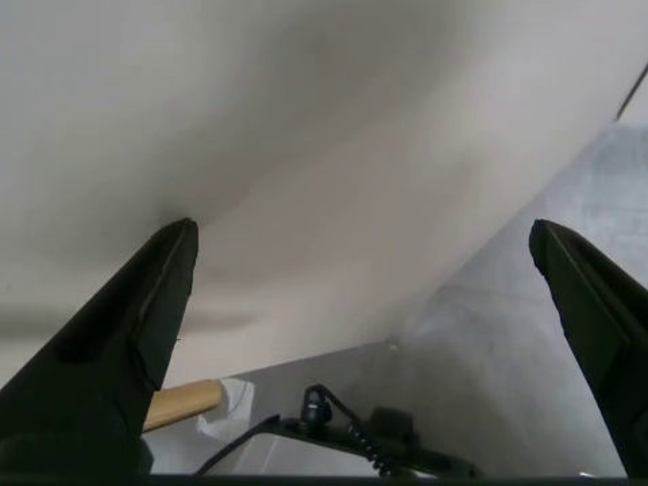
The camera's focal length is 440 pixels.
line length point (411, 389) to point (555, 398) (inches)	8.3
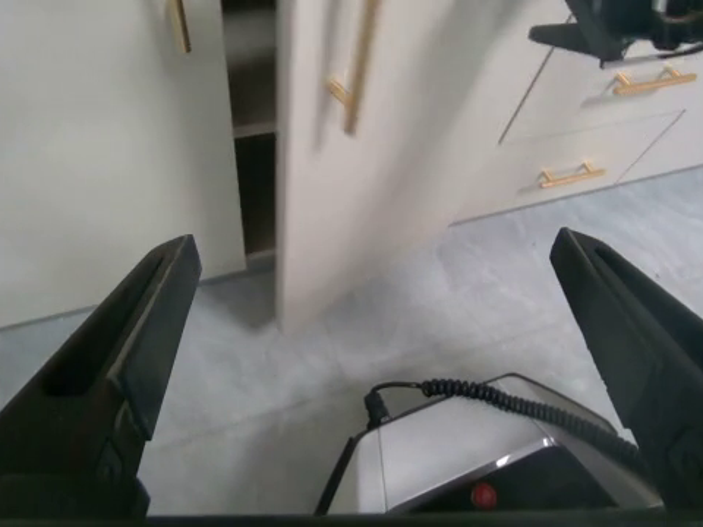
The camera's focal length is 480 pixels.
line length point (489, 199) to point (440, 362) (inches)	12.7
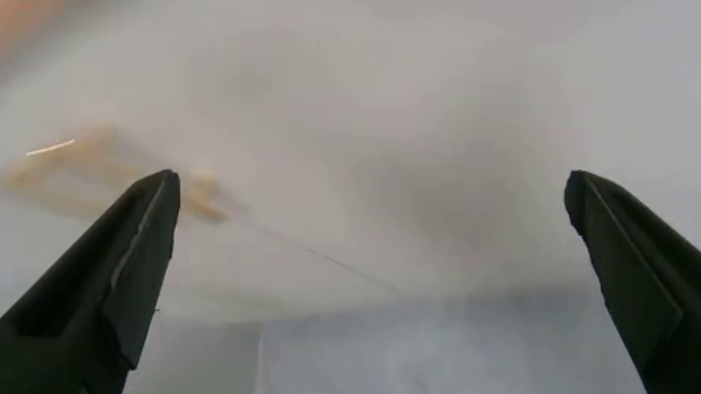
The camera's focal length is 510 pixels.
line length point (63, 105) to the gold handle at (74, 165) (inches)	3.2
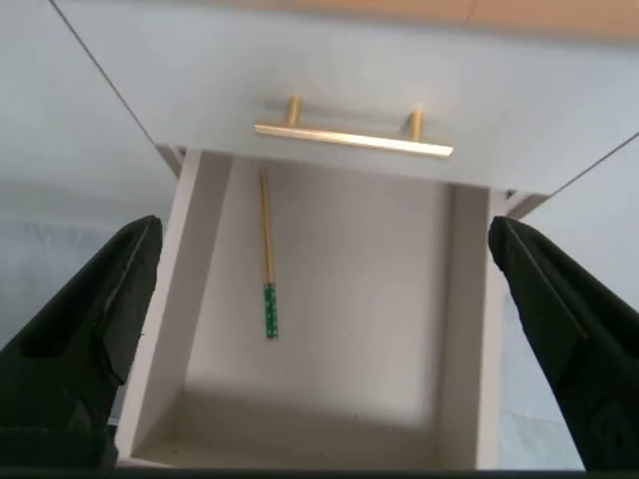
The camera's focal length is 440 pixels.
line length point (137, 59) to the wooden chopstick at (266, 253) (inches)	14.4
